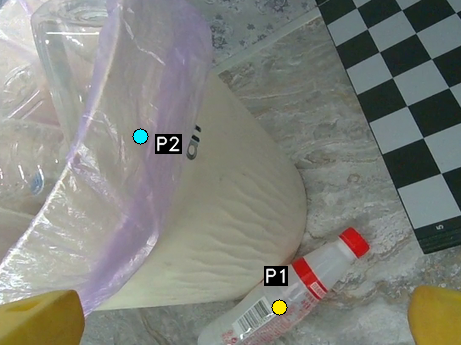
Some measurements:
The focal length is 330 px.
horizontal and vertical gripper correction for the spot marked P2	Left by 1.9 in / up by 0.9 in
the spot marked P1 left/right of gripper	Right
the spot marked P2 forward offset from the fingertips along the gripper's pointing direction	3.2 in
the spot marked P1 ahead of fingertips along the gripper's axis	6.7 in
